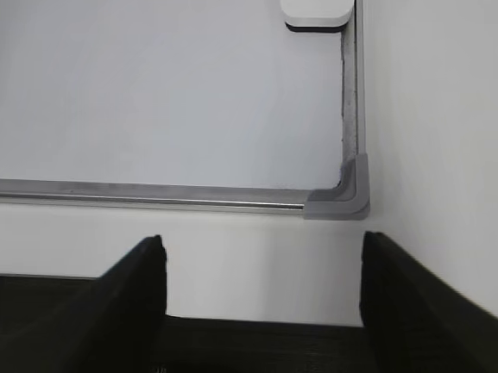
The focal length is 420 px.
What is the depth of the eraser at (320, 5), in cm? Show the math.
Real size ≈ 6.0 cm
Edges: (280, 5), (353, 5)
Apparent size = 353 - 280 = 73 px
Distance = focal length · real size / apparent size = 420 · 6.0 / 73 = 34.5 cm
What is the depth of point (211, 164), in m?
0.328
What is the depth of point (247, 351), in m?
0.867
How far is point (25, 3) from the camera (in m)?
0.408
